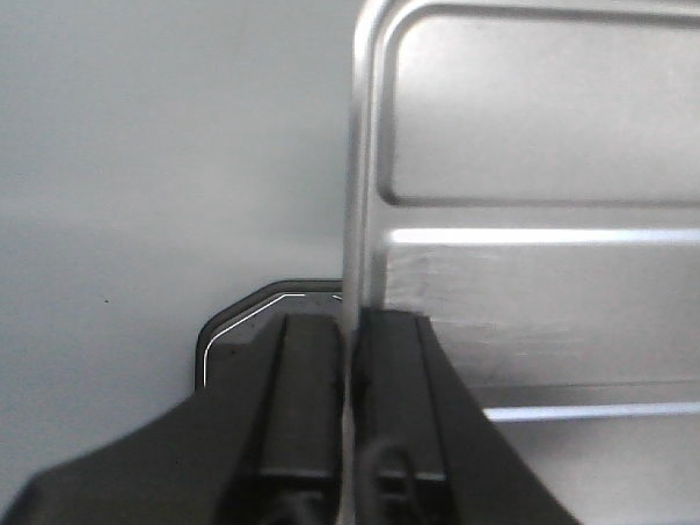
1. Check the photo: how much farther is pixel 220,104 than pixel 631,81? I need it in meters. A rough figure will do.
0.76
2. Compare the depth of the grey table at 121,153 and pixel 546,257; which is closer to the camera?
pixel 546,257
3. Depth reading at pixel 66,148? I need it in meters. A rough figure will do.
0.89
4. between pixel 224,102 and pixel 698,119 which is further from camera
pixel 224,102
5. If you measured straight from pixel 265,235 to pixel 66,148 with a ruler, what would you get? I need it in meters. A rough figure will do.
0.34
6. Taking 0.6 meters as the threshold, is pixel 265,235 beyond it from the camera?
Yes.
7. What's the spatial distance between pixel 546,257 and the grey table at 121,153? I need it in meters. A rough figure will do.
0.85
